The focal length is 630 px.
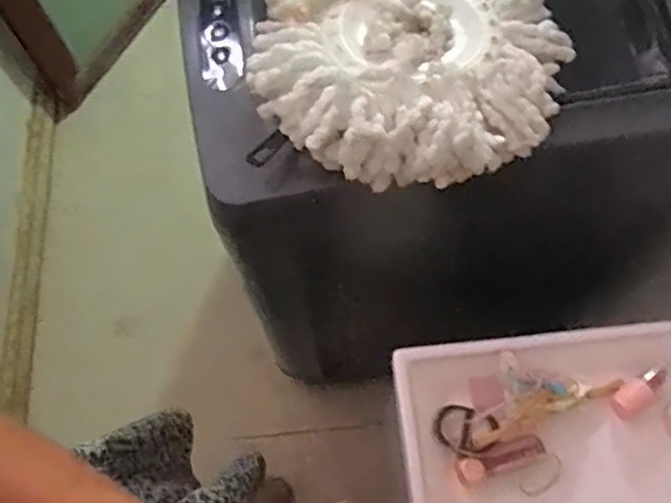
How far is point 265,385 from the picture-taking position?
1377mm

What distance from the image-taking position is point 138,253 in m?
1.588

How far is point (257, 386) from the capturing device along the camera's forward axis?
4.530 ft

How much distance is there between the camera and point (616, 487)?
1.744 ft

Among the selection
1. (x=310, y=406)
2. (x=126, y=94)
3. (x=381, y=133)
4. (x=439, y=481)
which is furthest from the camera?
(x=126, y=94)

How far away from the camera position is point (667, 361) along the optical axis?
1.786ft

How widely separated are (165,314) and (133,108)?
496 mm

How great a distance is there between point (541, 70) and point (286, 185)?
243 mm

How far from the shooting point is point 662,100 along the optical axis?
536 mm

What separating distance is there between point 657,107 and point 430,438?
35.0 centimetres

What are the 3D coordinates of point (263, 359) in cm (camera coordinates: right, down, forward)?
(-15.5, 23.3, 139.2)

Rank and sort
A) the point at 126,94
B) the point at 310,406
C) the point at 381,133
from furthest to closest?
1. the point at 126,94
2. the point at 310,406
3. the point at 381,133

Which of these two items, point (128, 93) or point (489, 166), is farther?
point (128, 93)

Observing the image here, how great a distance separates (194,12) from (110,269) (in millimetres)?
1039

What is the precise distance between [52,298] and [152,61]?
61.9cm

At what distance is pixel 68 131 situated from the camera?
1554 mm

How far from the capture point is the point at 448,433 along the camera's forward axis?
1.743 feet

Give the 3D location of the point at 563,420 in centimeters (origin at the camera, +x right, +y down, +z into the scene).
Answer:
(19.8, 14.6, 53.9)

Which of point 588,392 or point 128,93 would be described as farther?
point 128,93

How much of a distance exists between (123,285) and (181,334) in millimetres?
201

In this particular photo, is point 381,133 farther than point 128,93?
No

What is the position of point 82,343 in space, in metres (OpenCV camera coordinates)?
(-0.594, 0.215, 1.526)

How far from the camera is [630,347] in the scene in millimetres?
547
